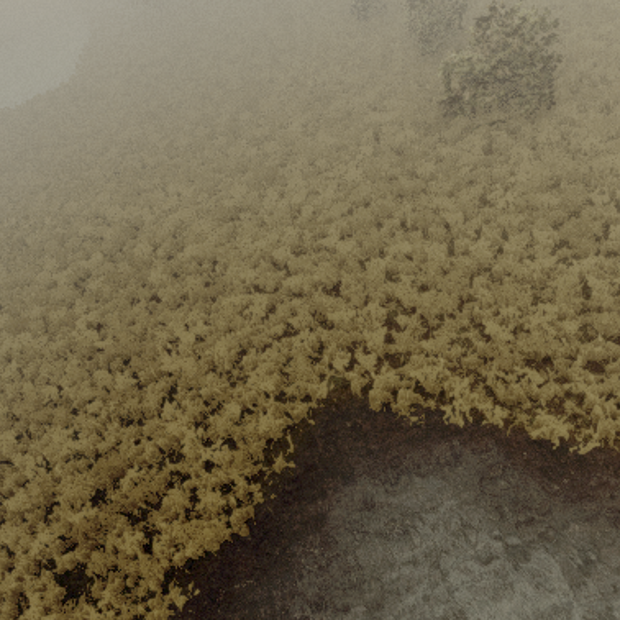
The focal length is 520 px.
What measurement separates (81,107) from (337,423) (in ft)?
88.7

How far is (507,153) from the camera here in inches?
589

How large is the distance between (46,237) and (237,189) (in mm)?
7705

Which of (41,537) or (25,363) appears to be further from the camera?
(25,363)

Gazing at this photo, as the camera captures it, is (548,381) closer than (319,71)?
Yes

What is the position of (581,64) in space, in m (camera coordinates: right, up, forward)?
(7.93, 7.39, 17.01)

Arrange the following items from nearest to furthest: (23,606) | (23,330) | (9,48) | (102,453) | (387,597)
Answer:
(387,597), (23,606), (102,453), (23,330), (9,48)

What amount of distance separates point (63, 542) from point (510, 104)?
53.2 feet

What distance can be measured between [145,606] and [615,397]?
8.60 m

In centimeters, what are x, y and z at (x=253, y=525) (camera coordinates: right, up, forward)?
(-107, -380, 937)

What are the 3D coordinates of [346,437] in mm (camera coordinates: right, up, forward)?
(608, -2385, 10261)

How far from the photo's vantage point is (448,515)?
8.97 m

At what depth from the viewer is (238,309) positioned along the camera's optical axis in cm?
1286

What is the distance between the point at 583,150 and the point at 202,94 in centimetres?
1662

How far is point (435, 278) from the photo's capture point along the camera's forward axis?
1223 cm

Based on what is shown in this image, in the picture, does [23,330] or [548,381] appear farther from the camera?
[23,330]

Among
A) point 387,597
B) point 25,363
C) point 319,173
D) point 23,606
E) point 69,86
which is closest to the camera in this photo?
point 387,597

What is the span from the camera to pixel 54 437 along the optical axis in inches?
444

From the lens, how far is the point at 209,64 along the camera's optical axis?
28195mm

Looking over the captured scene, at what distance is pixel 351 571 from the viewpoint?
28.3ft

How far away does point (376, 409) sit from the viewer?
10440 mm

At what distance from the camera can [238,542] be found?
9216 mm
